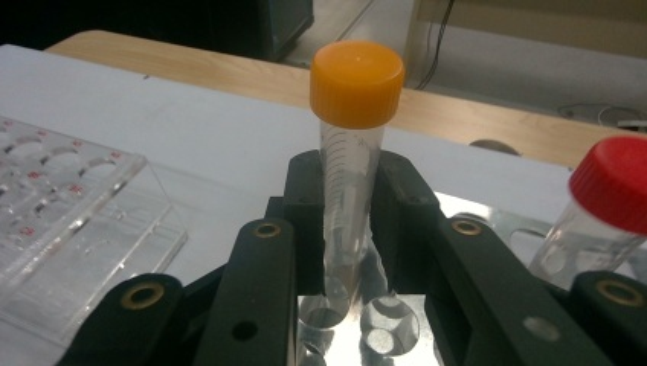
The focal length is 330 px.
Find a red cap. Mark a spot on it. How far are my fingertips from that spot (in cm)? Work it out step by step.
Where the fingertips would meet: at (349, 202), depth ≈ 11.2 cm
Red cap: at (608, 183), depth ≈ 6.8 cm
Forward = object depth - fingertip depth = 6.8 - 11.2 = -4.4 cm
Right of the fingertips ≈ 5.0 cm
Down from the fingertips ≈ -0.6 cm
Straight-line distance = sqrt(forward^2 + right^2 + down^2) = sqrt((-4.4)^2 + 5.0^2 + (-0.6)^2) = 6.7 cm
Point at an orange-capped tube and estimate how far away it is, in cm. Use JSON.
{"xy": [356, 69], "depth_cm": 6.3}
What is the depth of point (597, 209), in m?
0.072
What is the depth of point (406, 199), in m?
0.075
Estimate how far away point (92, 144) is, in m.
0.169
